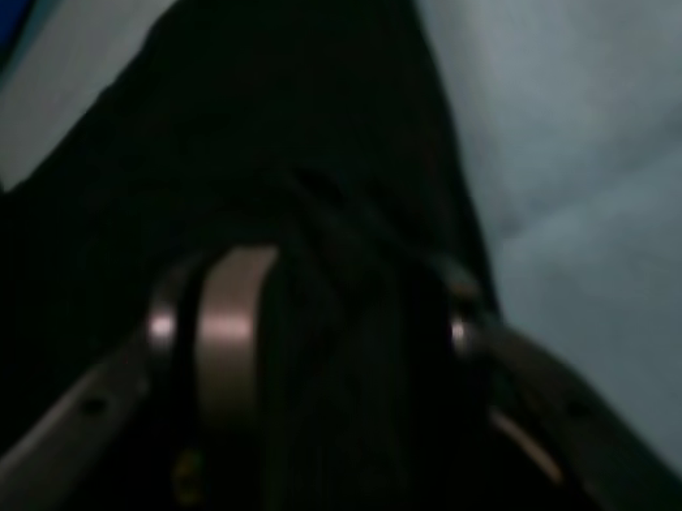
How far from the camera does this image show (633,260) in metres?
0.183

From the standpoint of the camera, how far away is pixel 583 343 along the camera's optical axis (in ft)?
0.603

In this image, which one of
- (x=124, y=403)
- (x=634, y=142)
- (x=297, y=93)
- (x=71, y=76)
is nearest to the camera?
(x=124, y=403)

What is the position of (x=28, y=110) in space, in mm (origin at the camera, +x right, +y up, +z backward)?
(-227, 104, -534)

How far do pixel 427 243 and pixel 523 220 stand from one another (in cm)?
3.2

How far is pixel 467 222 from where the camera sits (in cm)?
22.1

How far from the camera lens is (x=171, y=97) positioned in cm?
37.1

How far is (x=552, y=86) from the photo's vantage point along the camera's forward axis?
0.216 meters

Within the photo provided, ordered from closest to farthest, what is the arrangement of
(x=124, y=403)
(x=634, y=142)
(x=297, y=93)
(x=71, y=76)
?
(x=124, y=403) < (x=634, y=142) < (x=297, y=93) < (x=71, y=76)

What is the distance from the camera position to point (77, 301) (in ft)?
1.237

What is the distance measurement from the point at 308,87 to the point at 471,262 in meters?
0.117

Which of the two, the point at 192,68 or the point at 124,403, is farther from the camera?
the point at 192,68

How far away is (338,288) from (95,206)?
20.0cm

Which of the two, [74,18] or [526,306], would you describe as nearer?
[526,306]

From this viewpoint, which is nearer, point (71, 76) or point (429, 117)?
point (429, 117)

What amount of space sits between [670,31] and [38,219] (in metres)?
0.369

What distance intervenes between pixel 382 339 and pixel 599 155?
84 mm

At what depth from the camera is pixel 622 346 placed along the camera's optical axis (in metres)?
0.177

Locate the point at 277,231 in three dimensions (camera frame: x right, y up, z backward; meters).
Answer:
(-0.025, 0.009, -0.279)

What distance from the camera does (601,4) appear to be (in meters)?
0.213

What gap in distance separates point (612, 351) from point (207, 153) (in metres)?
0.210

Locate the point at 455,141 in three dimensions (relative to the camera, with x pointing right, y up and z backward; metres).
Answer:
(0.037, 0.036, -0.234)

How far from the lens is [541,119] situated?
215 millimetres
